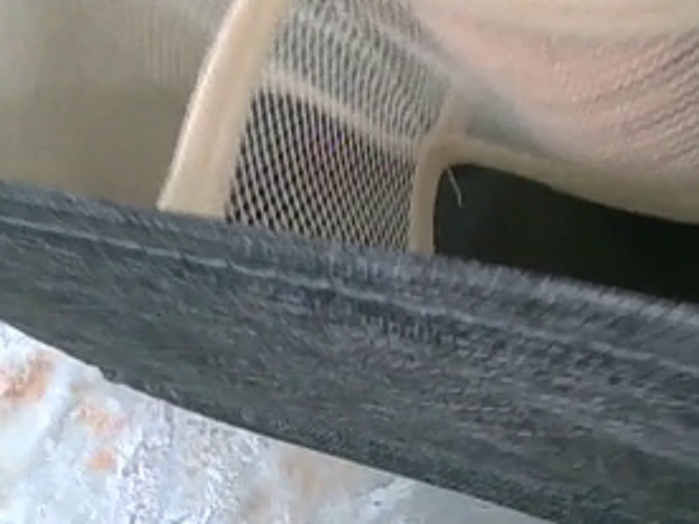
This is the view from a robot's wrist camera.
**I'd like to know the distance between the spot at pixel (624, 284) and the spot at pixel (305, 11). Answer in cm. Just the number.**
8

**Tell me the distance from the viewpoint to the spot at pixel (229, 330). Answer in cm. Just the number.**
13

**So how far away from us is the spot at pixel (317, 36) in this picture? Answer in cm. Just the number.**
16

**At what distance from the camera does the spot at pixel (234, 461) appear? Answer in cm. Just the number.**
22

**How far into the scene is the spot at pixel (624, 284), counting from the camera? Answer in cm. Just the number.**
19

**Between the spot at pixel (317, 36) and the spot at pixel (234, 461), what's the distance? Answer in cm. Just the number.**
10

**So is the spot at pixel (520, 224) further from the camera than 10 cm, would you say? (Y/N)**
Y.

